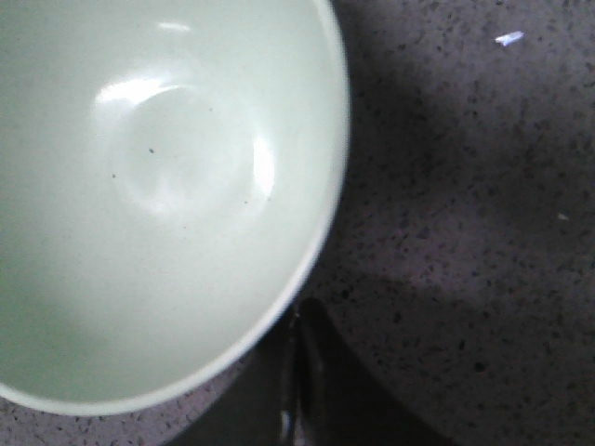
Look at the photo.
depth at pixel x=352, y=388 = 0.07 metres.
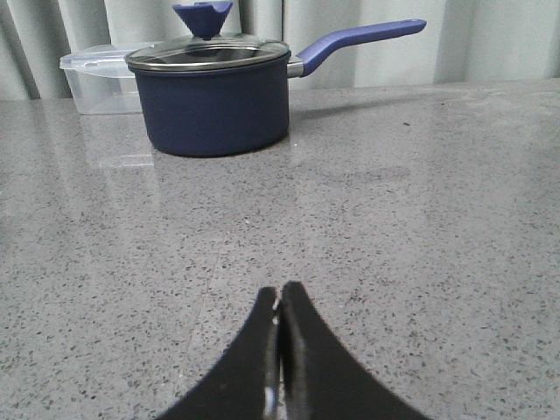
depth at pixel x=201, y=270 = 0.26 metres.
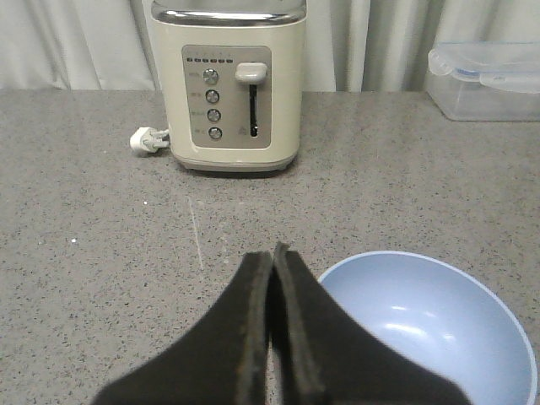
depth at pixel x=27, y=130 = 0.57 metres.
